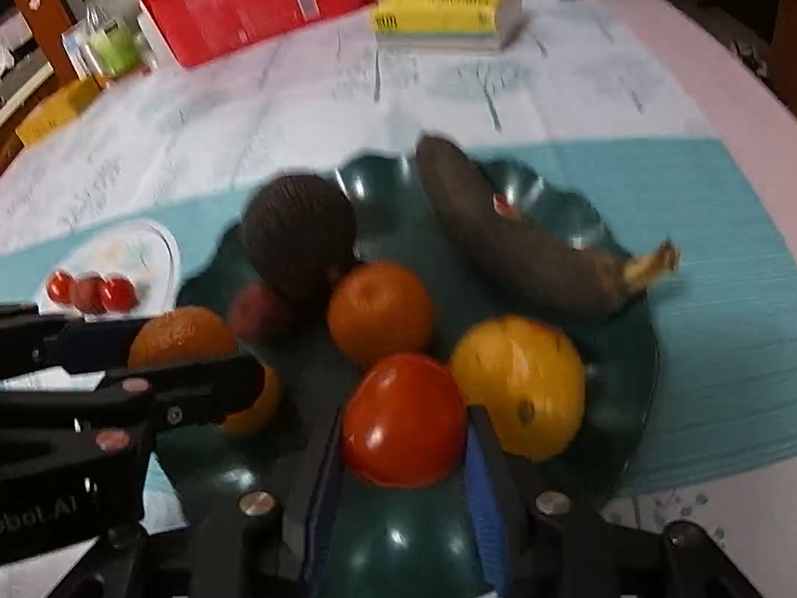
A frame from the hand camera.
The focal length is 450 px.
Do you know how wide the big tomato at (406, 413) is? approx. 0.031 m
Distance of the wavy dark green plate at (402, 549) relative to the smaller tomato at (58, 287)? approx. 0.318 m
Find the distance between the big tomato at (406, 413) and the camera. approx. 0.104 m
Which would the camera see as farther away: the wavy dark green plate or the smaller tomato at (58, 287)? the smaller tomato
